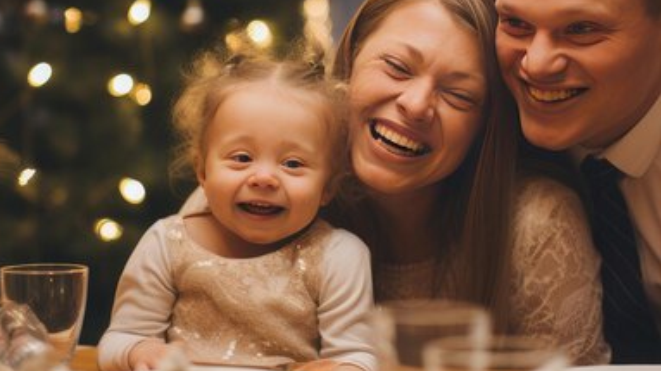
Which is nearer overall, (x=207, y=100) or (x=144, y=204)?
(x=207, y=100)

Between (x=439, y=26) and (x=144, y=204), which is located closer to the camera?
(x=439, y=26)

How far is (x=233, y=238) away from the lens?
184 centimetres

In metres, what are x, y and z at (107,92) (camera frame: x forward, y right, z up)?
(3.78, -0.77, 0.32)

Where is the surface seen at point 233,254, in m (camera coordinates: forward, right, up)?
(1.83, -0.16, -0.11)

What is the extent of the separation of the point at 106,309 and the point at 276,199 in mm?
2335

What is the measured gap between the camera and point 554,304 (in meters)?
1.87

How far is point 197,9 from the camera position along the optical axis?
3.65 metres

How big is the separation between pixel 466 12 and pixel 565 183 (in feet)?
1.23

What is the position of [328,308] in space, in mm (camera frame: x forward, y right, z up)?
(1729, -2, -193)

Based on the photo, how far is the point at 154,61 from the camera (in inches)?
148

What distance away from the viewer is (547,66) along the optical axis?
1894 millimetres

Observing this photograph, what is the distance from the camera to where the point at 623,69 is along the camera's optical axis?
1.95 meters

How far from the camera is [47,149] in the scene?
3919mm

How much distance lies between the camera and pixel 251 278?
1.77 meters

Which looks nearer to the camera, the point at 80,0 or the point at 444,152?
the point at 444,152

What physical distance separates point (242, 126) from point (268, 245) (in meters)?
0.21

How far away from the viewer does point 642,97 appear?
2.03 meters

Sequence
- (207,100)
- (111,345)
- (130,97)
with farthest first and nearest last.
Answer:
(130,97) > (207,100) > (111,345)

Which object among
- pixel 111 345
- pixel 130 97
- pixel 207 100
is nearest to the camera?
pixel 111 345

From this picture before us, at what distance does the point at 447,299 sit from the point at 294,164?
42cm

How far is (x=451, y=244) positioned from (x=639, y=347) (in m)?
0.42

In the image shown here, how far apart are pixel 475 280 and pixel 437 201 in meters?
0.24
